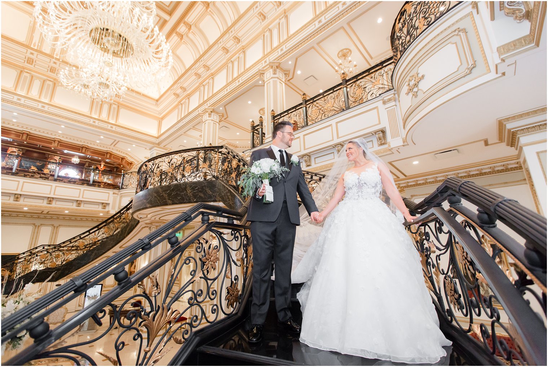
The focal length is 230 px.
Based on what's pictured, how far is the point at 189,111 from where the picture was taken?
12438mm

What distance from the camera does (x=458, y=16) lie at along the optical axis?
328cm

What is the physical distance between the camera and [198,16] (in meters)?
11.0

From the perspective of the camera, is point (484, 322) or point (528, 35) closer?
point (528, 35)

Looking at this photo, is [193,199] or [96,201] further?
[96,201]

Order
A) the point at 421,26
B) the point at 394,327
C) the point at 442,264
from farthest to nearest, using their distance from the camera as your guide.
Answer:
the point at 442,264
the point at 421,26
the point at 394,327

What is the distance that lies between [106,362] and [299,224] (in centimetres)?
946

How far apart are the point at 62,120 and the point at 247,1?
1016 centimetres

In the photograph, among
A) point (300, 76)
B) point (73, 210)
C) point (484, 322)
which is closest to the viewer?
point (484, 322)

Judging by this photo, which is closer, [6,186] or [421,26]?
[421,26]

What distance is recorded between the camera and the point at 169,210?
6453 millimetres

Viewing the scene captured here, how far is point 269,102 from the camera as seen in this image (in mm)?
8289

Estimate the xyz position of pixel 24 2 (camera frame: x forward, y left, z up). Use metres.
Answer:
(10.19, 10.94, 7.90)

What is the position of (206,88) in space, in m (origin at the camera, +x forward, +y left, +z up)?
(11.84, 3.44, 4.82)

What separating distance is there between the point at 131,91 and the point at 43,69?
3647 mm

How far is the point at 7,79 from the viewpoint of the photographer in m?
9.97

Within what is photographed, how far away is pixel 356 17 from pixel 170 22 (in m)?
9.35

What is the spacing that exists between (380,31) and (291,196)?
8.48 meters

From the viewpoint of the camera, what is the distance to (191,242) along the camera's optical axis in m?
1.80

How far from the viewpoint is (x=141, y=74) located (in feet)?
23.7

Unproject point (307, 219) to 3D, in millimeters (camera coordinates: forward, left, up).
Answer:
(3998, -579, -610)

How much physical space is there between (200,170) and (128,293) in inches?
423

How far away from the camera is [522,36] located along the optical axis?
248 cm
